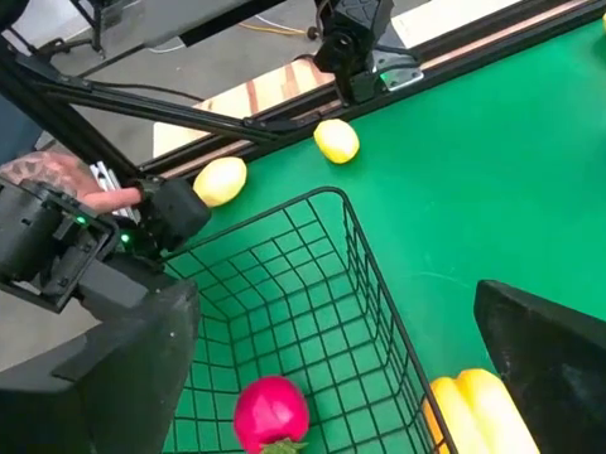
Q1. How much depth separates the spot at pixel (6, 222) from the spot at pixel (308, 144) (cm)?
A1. About 32.2cm

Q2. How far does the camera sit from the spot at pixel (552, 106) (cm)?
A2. About 48.9cm

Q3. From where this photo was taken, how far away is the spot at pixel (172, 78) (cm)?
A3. About 238.8cm

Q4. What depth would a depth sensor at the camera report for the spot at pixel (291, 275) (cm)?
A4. About 49.1cm

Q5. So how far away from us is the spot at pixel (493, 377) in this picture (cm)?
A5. About 31.2cm

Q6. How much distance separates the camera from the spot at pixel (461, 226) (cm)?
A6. About 45.2cm

